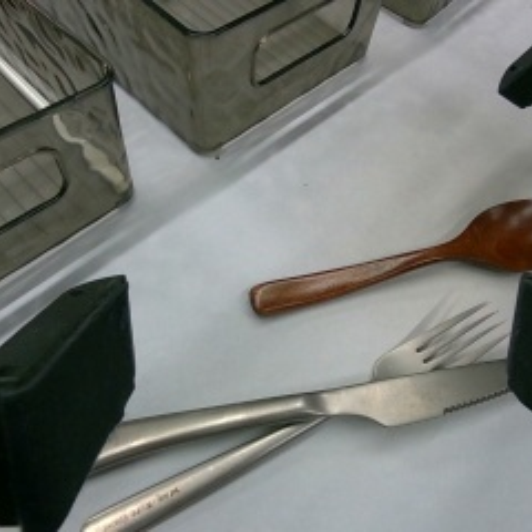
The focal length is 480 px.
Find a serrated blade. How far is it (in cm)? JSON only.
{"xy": [400, 402], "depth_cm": 19.9}
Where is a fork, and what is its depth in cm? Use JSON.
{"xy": [431, 349], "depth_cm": 22.6}
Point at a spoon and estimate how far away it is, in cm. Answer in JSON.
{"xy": [524, 233], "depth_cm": 24.5}
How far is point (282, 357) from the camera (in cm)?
21.7
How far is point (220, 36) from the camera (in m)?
0.21
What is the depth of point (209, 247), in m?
0.24
